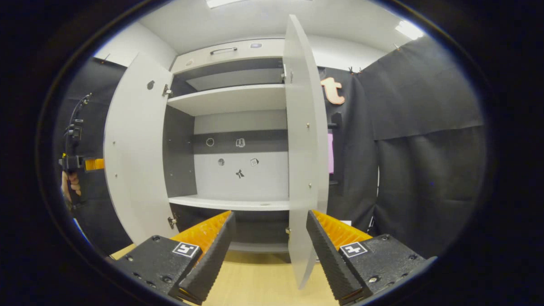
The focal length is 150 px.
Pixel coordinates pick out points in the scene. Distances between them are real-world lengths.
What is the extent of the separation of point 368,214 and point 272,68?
1384 millimetres

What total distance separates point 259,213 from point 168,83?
2.754 ft

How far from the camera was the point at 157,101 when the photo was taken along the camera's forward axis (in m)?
0.374

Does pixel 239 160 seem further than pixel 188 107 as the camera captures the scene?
Yes

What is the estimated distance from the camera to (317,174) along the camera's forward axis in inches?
6.83

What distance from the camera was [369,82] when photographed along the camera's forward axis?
0.846 meters

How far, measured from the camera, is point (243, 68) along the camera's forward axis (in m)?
0.501

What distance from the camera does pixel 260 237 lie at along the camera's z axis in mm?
620

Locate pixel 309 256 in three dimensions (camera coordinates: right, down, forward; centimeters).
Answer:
(6.3, 19.1, 17.4)

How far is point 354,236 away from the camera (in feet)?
0.262

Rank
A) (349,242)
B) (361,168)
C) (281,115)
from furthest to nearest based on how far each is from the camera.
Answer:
1. (361,168)
2. (281,115)
3. (349,242)

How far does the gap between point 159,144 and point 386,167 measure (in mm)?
1339

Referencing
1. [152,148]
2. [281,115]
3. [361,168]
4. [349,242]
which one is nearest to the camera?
[349,242]

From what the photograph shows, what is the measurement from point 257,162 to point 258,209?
290mm

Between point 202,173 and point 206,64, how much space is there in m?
0.591

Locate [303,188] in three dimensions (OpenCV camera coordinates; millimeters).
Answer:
(58, 72, 250)

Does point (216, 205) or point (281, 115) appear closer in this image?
point (216, 205)

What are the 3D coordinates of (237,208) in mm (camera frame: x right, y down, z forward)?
(-120, 217, 459)

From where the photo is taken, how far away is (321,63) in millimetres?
998

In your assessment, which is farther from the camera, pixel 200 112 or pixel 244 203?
pixel 200 112

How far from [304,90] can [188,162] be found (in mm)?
648

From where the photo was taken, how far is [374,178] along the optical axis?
0.928 metres

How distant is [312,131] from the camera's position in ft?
0.627
